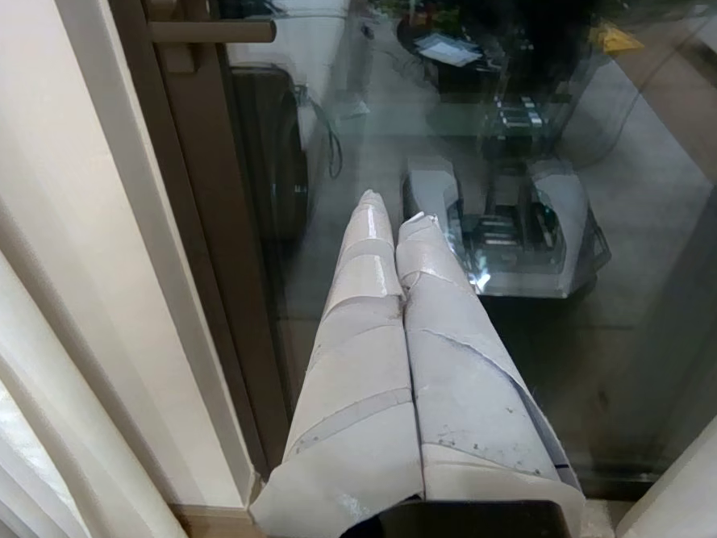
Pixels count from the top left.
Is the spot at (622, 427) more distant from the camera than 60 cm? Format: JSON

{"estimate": true}

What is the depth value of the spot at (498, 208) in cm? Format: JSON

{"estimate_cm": 72.0}

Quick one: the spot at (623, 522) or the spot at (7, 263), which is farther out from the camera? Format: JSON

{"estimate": "spot at (623, 522)"}

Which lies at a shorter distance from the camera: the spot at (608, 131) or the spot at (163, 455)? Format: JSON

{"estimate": "spot at (608, 131)"}

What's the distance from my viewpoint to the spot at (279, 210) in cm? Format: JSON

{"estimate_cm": 71.4}

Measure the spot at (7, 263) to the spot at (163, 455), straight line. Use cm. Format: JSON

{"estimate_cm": 50.5}

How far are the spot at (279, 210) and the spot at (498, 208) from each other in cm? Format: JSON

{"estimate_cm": 29.8}

